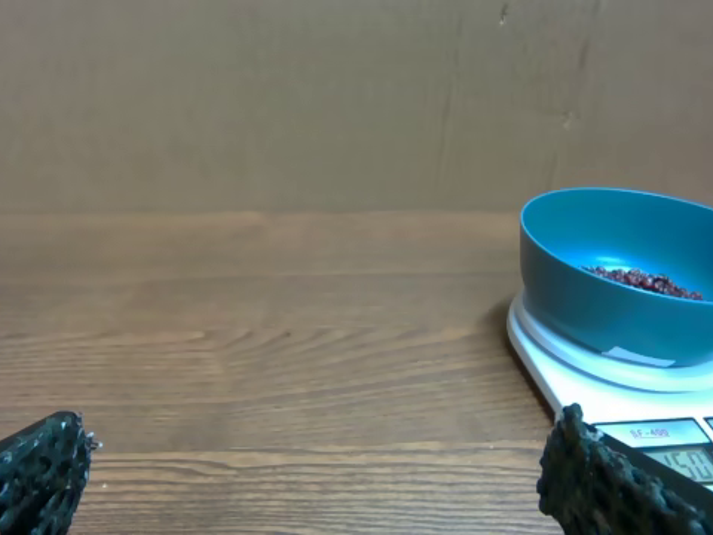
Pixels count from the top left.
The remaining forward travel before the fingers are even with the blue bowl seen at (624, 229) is 30 centimetres.
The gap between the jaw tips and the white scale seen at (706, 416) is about 31 centimetres.
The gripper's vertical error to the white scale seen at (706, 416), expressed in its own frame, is 14 centimetres down.
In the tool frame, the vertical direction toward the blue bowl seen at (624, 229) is down.
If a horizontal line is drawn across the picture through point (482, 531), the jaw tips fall above it.
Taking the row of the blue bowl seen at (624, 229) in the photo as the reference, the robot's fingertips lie below it.
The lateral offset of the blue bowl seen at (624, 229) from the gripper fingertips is 25 centimetres right.
